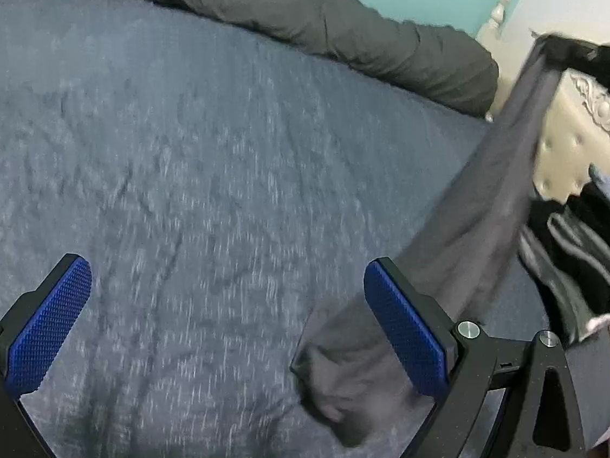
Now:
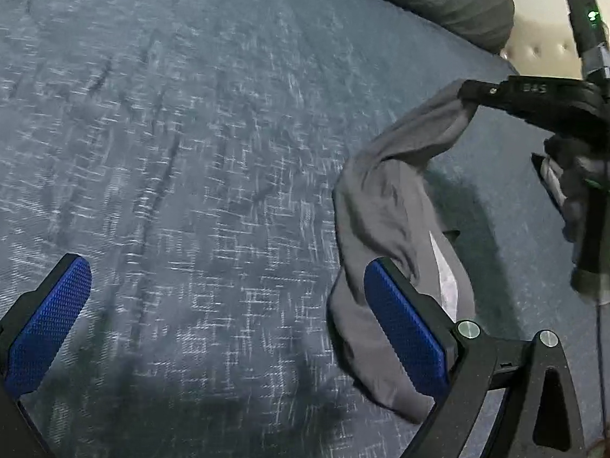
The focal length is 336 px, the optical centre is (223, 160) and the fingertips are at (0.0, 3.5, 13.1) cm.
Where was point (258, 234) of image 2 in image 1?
[234, 301]
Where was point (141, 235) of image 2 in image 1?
[155, 301]
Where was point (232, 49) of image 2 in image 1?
[224, 151]
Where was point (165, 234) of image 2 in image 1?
[171, 299]
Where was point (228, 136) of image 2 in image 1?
[217, 231]
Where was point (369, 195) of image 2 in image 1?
[327, 272]
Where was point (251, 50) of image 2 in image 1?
[240, 152]
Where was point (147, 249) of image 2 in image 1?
[158, 310]
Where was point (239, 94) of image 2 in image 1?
[227, 195]
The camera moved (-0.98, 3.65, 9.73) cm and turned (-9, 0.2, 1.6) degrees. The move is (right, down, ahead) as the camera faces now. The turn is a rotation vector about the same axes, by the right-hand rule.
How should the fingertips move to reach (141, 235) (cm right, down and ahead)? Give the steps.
Same point in image 1: (155, 301)
Lens distortion: too large to triangulate
Estimated depth ≈ 18.0 cm
Right of the camera ≈ -4.6 cm
Down from the camera ≈ 4.2 cm
Offset = (right, down, depth) - fingertips = (-4.6, 4.2, 18.0) - (0.0, 3.5, 13.1) = (-4.6, 0.7, 4.9) cm
Between the fingers? no
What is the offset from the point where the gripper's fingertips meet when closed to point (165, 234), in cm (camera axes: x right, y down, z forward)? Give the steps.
Same point in image 1: (171, 299)
Lens distortion: too large to triangulate
Estimated depth ≈ 18.5 cm
Right of the camera ≈ -3.3 cm
Down from the camera ≈ 4.2 cm
Offset = (right, down, depth) - fingertips = (-3.3, 4.2, 18.5) - (0.0, 3.5, 13.1) = (-3.3, 0.7, 5.4) cm
Between the fingers? no
